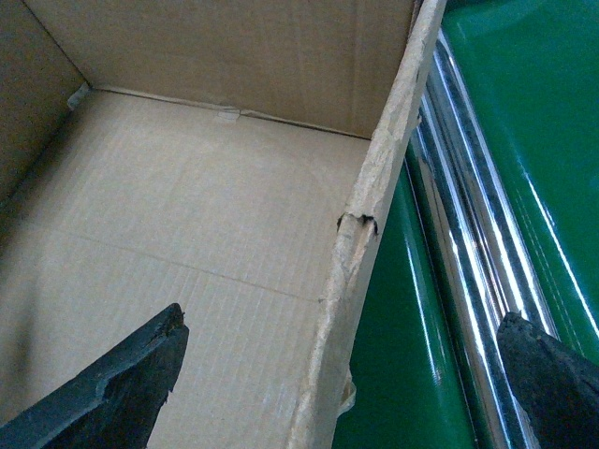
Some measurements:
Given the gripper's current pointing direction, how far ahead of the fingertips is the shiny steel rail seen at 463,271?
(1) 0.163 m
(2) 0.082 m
(1) 0.163 m

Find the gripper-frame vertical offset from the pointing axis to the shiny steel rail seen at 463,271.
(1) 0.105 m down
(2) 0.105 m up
(1) 0.105 m down

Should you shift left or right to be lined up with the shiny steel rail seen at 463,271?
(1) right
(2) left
(1) right

